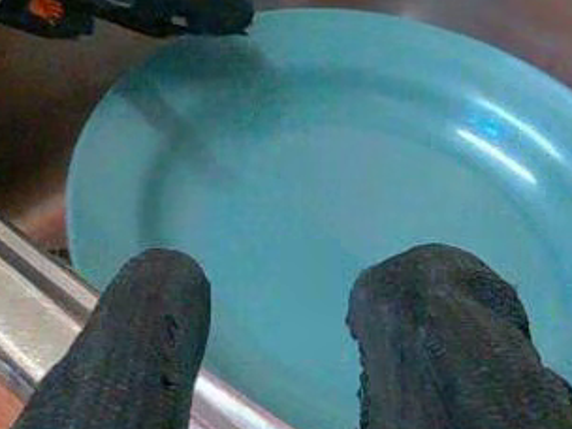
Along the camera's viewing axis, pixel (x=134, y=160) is 276 millimetres out.
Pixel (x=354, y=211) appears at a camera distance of 296 millimetres.
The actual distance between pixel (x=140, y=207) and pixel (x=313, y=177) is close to 74 millimetres.
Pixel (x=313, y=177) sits 303 millimetres from the camera.
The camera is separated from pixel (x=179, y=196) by 278 millimetres.
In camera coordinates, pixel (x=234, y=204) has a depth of 285 millimetres.
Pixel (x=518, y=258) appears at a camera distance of 296 millimetres.
